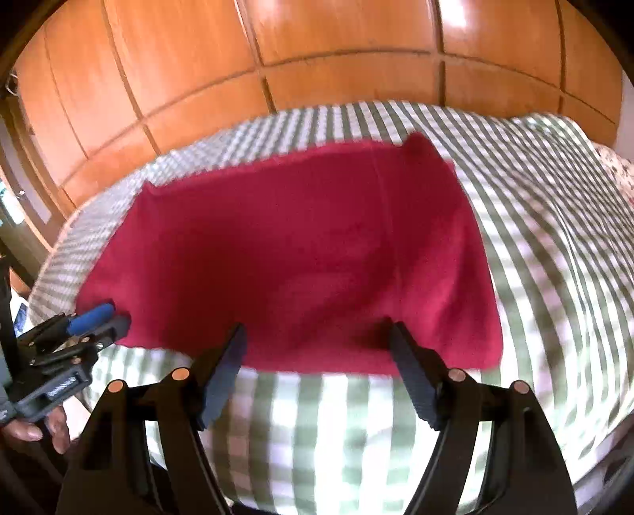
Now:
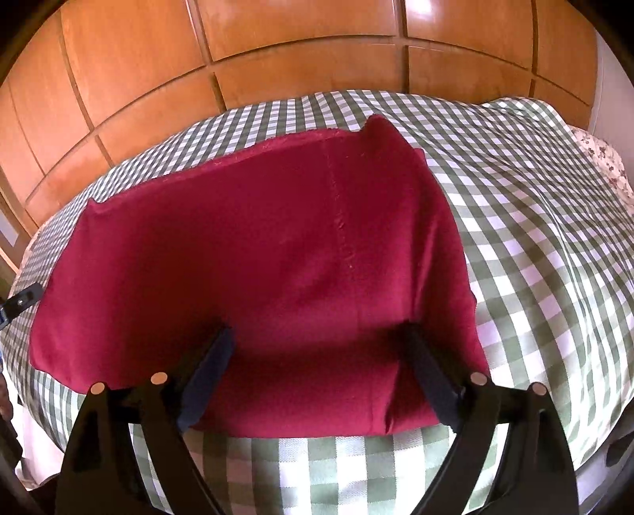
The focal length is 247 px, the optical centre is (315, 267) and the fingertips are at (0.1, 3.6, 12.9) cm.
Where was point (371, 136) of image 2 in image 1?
[411, 150]
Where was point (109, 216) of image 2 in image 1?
[166, 199]
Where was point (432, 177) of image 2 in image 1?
[458, 188]
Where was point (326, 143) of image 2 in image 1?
[372, 153]
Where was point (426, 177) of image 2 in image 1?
[454, 189]
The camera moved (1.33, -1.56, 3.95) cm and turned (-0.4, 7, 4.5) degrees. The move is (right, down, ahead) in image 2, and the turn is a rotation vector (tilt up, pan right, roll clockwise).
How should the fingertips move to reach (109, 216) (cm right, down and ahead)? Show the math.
Same point in image 1: (166, 199)
Lens distortion: too large to triangulate
Estimated depth: about 20.5 cm
Right of the camera: about -23.6 cm
Down from the camera: about -5.9 cm
From the fingertips = (right, down, depth) - fingertips = (-23.6, -5.9, 20.5) - (0.1, 3.6, 12.9) = (-23.7, -9.5, 7.6) cm
Between the fingers? no
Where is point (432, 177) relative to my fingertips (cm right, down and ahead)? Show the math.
Same point in image 1: (458, 188)
Lens distortion: too large to triangulate
Estimated depth: about 15.1 cm
Right of the camera: about 8.2 cm
Down from the camera: about -6.4 cm
From the fingertips = (right, down, depth) - fingertips = (8.2, -6.4, 15.1) - (0.1, 3.6, 12.9) = (8.1, -10.0, 2.2) cm
Between the fingers? no
